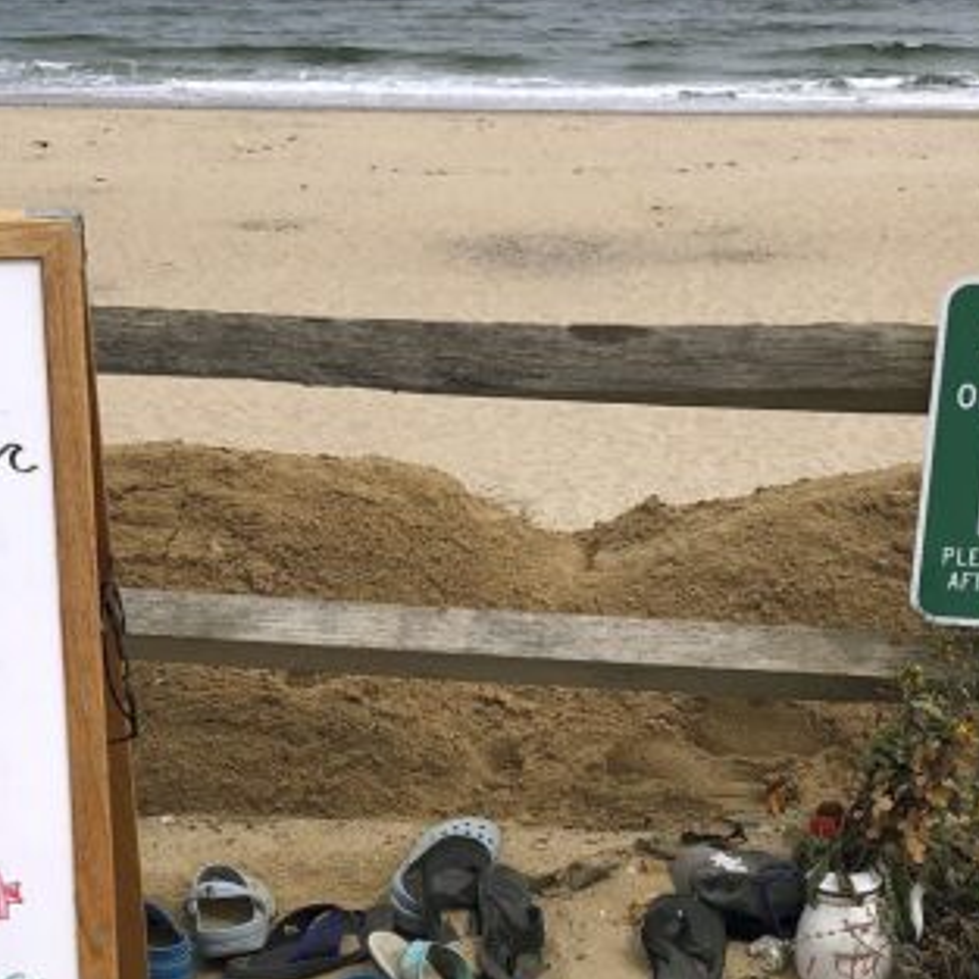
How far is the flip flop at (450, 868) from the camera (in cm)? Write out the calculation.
Endpoints: (473, 815), (411, 933)
Actual span ~ 27.6 cm
Apparent span = sqrt((473 - 411)**2 + (933 - 815)**2) = 133 px
Focal length ~ 2070 px
Distance from the camera = focal length * actual span / apparent span = 2070 * 27.6 / 133 = 429.6 cm
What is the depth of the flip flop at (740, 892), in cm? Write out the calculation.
Endpoints: (674, 886), (808, 886)
Actual span ~ 27.4 cm
Apparent span = 808 - 674 = 134 px
Distance from the camera = focal length * actual span / apparent span = 2070 * 27.4 / 134 = 423.3 cm
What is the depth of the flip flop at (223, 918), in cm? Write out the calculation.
Endpoints: (226, 863), (226, 962)
Actual span ~ 19.8 cm
Apparent span = 962 - 863 = 99 px
Distance from the camera = focal length * actual span / apparent span = 2070 * 19.8 / 99 = 414.0 cm
